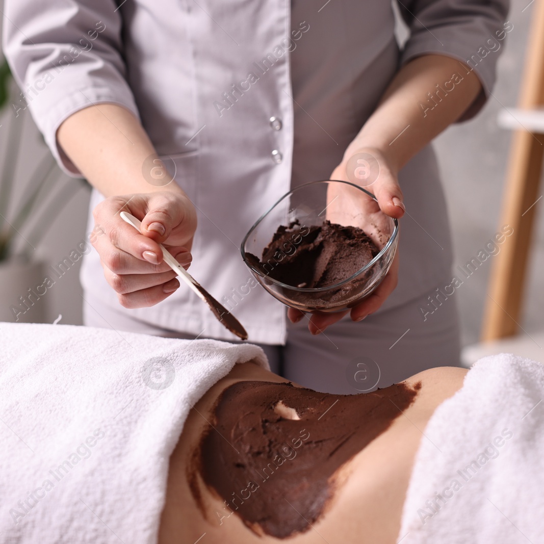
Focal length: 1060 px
The span of the wooden spatula along its longest direction is 5.5 in.
The wooden spatula sits 32.5 in from the camera.
